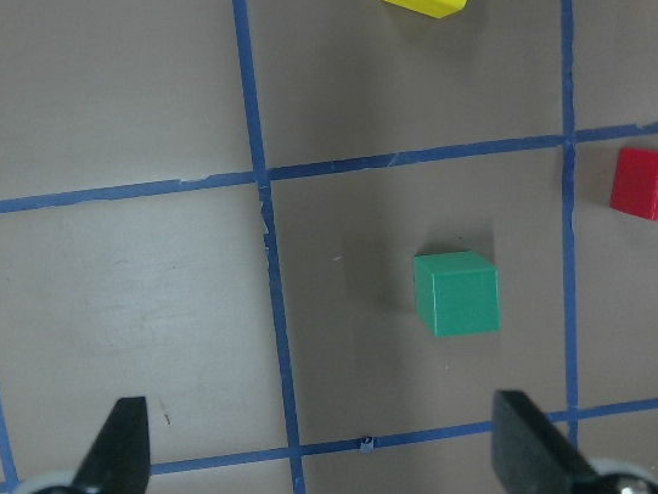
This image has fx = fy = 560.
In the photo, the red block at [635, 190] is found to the right of the gripper.
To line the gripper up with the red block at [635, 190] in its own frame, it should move 26.7 centimetres right and 3.9 centimetres up.
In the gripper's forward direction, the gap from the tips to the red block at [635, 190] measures 27.6 centimetres.
